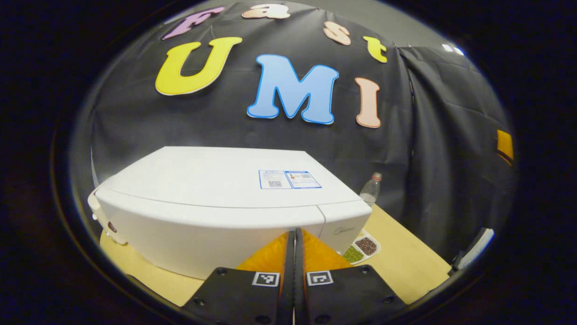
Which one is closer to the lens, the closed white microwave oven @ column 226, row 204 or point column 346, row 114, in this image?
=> The closed white microwave oven @ column 226, row 204
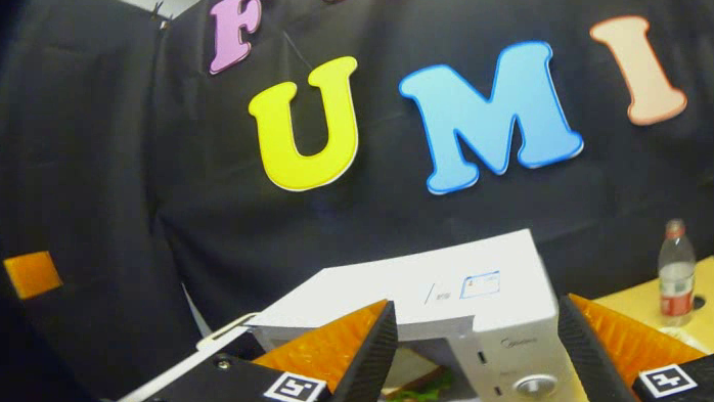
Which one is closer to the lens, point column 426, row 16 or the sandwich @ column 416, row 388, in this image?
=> The sandwich @ column 416, row 388
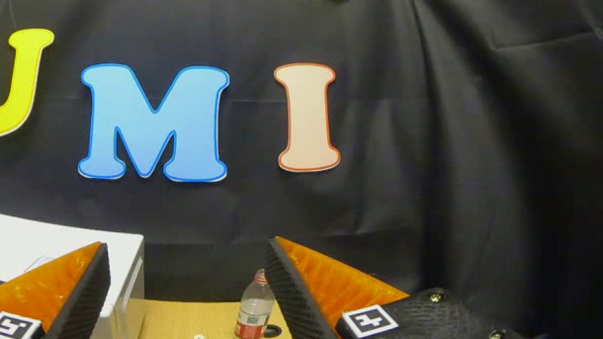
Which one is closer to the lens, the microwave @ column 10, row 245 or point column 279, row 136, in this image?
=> The microwave @ column 10, row 245
